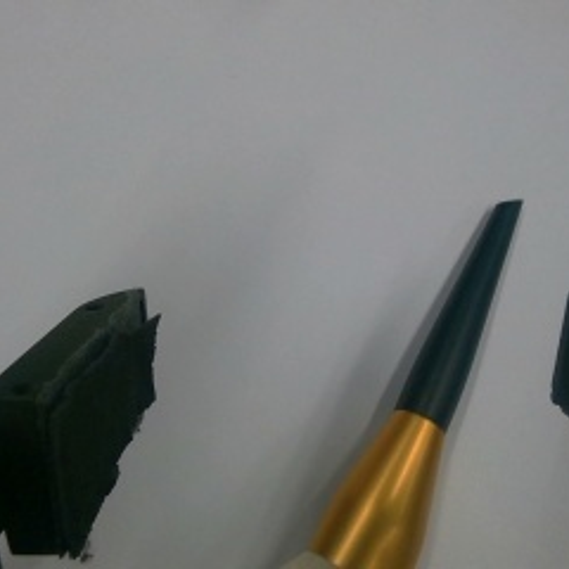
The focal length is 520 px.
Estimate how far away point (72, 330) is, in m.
0.078
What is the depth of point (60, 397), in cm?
6.5
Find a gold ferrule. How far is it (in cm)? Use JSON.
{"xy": [373, 527], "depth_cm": 13.2}
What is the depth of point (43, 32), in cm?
25.0
